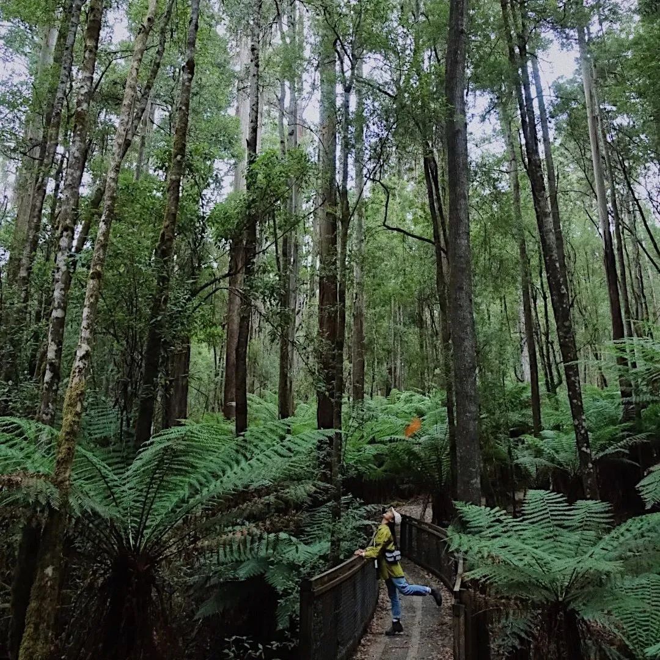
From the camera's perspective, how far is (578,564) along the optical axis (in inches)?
126

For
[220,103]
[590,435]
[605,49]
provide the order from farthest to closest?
1. [220,103]
2. [605,49]
3. [590,435]

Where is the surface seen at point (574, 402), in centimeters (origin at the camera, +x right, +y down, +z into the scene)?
(334, 99, 721)

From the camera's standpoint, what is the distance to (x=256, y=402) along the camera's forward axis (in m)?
12.4

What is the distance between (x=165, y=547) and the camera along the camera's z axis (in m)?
3.66

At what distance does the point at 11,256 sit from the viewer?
9984 millimetres

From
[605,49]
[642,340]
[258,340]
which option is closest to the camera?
[642,340]

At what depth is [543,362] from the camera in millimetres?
17062

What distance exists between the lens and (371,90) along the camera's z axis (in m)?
8.40

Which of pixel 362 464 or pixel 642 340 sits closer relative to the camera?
pixel 642 340

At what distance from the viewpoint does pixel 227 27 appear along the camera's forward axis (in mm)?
14305

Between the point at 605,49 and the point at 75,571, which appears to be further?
the point at 605,49

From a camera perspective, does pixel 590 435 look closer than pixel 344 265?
No

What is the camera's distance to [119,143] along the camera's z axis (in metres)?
4.59

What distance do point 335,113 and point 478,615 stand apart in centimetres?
699

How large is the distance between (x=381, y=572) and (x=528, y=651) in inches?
101

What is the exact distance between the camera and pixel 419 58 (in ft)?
27.5

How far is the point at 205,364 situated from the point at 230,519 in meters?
21.8

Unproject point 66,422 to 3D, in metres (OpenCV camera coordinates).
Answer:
(-1.71, 0.60, 3.45)

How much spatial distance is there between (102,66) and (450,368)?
30.3 feet

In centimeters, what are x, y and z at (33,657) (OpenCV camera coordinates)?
(-173, 191, 309)

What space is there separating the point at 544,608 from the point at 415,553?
5.94 meters

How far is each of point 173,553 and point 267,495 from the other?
2.53ft
